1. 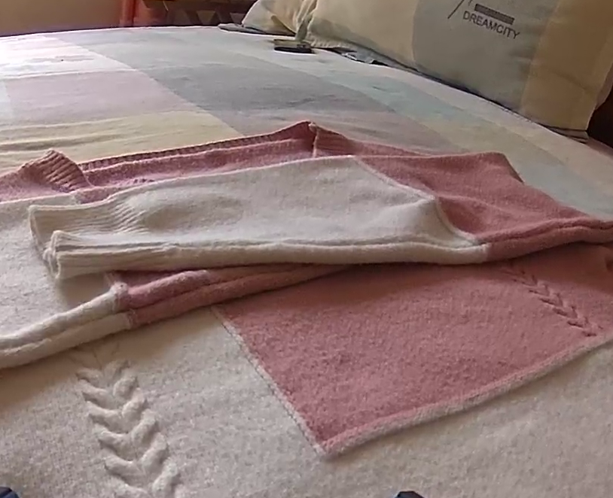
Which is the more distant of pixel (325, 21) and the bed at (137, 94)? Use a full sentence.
In this photo, of pixel (325, 21) and the bed at (137, 94), the more distant one is pixel (325, 21).
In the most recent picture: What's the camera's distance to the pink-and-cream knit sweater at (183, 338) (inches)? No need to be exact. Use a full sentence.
The camera is separated from the pink-and-cream knit sweater at (183, 338) by 8 inches.
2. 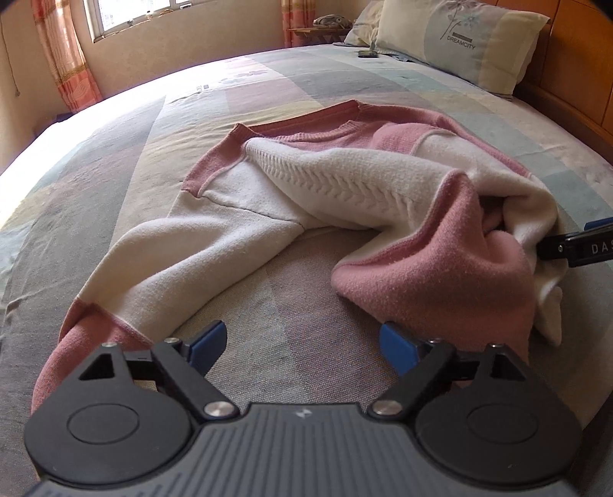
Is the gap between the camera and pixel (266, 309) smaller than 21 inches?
Yes.
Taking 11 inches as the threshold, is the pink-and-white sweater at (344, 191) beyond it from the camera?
No.
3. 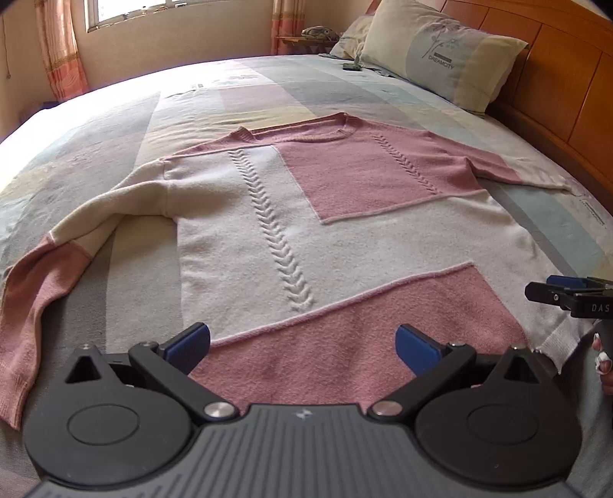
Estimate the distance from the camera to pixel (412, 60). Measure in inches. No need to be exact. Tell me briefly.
The distance between the lens and pixel (412, 60) is 32 inches.
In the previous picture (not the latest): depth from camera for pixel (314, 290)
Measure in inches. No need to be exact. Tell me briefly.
The distance from the camera to pixel (314, 290) is 9 inches.
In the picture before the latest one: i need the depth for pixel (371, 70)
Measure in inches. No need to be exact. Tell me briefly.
The camera is separated from pixel (371, 70) by 27 inches.
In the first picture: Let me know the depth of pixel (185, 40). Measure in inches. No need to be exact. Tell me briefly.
The depth at pixel (185, 40) is 44 inches.
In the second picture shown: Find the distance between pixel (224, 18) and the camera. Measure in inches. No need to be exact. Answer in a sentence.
The distance between the camera and pixel (224, 18) comes out to 62 inches.
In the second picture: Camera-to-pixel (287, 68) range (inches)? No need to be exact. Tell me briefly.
The depth at pixel (287, 68) is 30 inches.
